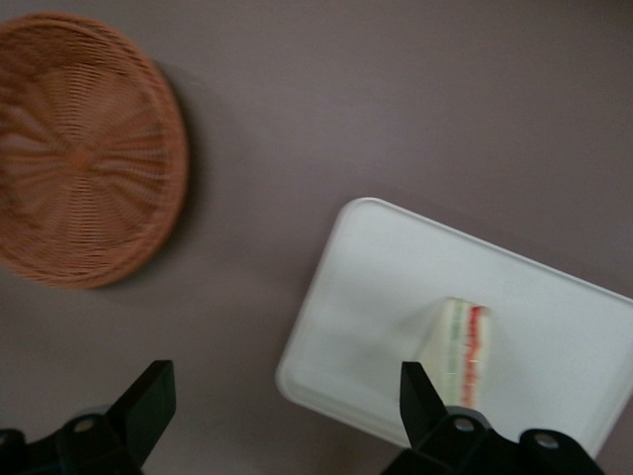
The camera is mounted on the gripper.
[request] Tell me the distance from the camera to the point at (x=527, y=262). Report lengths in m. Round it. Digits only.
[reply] 0.43
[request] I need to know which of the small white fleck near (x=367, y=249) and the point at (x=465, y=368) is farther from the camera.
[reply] No small white fleck in this image.
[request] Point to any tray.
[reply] (x=366, y=297)
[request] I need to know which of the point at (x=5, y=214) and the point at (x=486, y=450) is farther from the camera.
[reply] point at (x=5, y=214)
